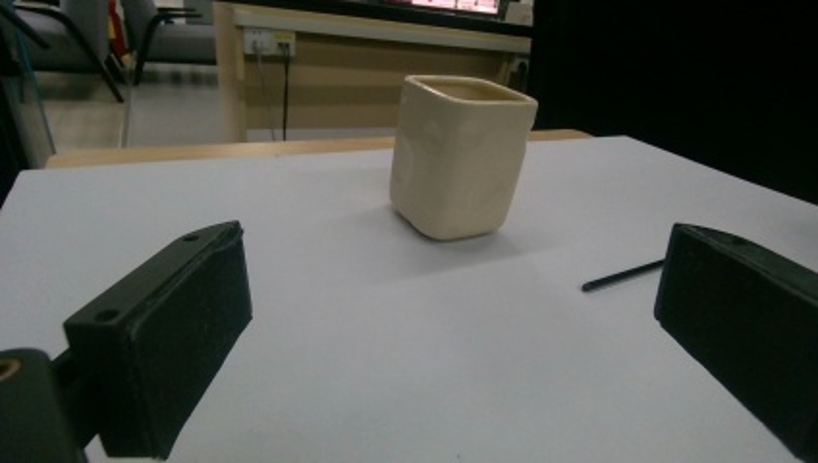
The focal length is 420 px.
1. What gripper opening do I need for the cup at pixel (463,118)?
3.8 inches
